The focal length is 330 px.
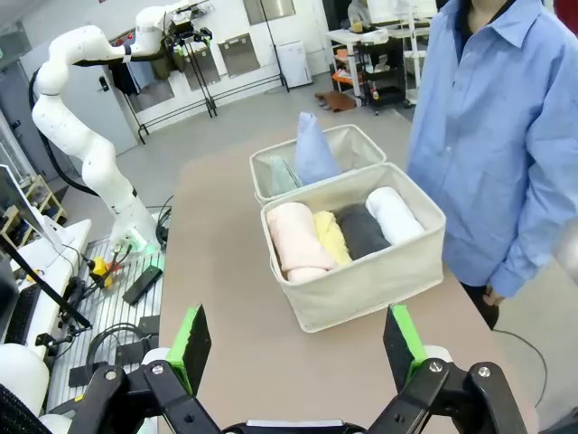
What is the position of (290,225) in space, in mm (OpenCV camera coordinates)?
(1, 3, 577)

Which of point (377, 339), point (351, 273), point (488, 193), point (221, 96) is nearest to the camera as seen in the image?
point (351, 273)

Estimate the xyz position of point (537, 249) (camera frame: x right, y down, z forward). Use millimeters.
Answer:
(521, 53, 549)

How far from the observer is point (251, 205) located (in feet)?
2.897

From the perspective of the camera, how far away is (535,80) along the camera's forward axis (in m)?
0.397

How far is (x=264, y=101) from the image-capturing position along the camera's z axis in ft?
13.162

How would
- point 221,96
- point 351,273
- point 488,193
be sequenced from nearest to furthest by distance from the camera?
point 351,273 < point 488,193 < point 221,96

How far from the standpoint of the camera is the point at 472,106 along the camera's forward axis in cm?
52.8

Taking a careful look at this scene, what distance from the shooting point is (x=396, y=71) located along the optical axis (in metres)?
2.812

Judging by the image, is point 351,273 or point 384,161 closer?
point 351,273

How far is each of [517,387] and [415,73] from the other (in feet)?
10.265

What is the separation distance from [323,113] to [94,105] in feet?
9.782

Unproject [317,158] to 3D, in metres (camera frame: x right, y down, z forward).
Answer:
(0.064, -0.151, 0.747)

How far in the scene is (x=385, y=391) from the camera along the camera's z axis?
1.459ft

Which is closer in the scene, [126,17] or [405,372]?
[405,372]

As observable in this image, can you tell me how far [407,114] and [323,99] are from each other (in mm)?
1060

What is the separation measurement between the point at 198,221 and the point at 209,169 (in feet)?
0.918

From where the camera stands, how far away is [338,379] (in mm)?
481

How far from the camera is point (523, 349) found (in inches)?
45.76

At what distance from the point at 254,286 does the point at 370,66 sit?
9.447ft

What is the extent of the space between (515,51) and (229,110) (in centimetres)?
406.8

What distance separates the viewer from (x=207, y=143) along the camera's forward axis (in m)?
3.509

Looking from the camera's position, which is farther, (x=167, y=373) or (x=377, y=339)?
(x=377, y=339)
